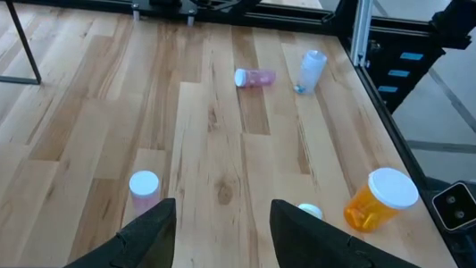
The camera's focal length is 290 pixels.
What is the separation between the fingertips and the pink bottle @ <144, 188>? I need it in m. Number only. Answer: 0.160
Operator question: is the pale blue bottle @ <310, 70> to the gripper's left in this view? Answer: No
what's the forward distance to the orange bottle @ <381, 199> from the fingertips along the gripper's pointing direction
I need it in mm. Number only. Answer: 149
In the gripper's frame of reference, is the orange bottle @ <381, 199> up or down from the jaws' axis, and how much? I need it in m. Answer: 0.071 down
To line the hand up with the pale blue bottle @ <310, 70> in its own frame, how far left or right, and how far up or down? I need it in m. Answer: 0.151 to the right, 0.039 up
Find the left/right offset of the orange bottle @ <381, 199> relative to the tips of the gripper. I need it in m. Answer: 0.160 to the right
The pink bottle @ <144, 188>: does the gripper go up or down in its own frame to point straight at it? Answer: down
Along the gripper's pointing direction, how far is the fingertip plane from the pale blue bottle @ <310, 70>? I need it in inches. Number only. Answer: 14.1
